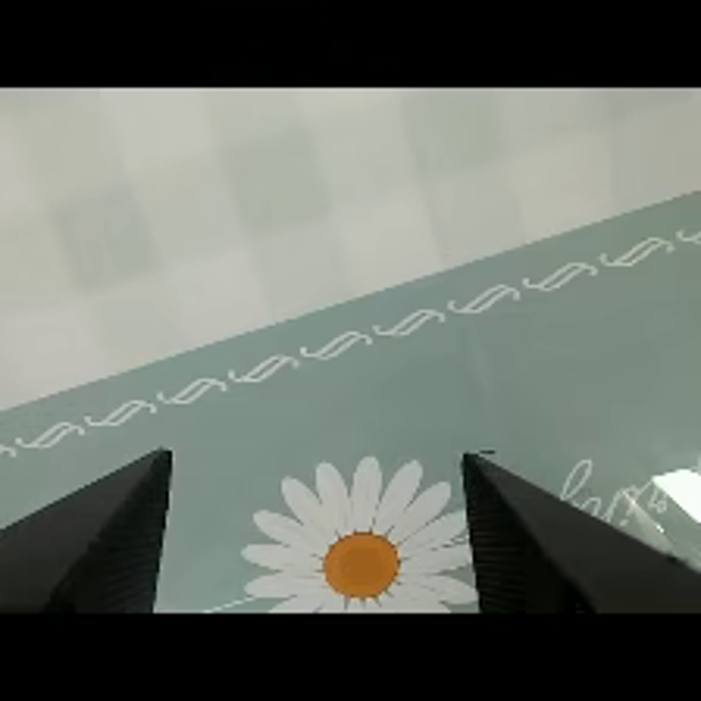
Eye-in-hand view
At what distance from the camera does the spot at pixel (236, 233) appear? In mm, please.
About 326 millimetres.
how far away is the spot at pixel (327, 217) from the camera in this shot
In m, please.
About 0.326 metres.
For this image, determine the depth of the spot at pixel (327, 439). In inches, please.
About 14.1 inches.
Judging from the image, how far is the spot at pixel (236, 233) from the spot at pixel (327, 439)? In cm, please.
About 10.6 centimetres.
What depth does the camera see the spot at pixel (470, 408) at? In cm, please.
About 35.8 centimetres.
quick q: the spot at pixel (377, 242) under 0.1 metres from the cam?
Nope.
